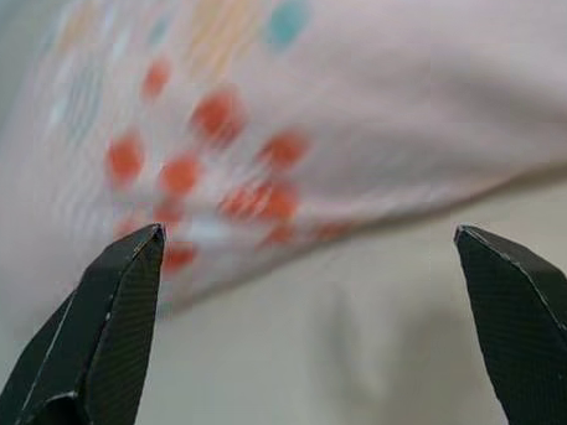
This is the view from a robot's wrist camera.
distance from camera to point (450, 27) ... 22.4 cm
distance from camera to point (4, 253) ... 41.6 cm
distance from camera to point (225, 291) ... 44.0 cm
